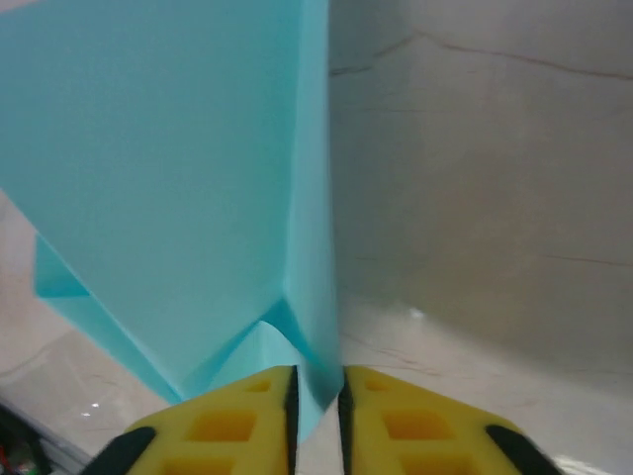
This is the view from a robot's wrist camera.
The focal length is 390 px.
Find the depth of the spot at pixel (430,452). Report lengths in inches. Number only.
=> 2.3
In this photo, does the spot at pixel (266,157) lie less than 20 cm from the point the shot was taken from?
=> yes
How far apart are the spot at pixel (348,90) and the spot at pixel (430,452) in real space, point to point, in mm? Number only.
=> 76
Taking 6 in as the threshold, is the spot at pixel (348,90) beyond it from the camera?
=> no
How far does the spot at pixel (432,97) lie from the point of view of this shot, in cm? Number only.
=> 8.4
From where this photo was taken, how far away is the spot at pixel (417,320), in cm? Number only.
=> 10.5
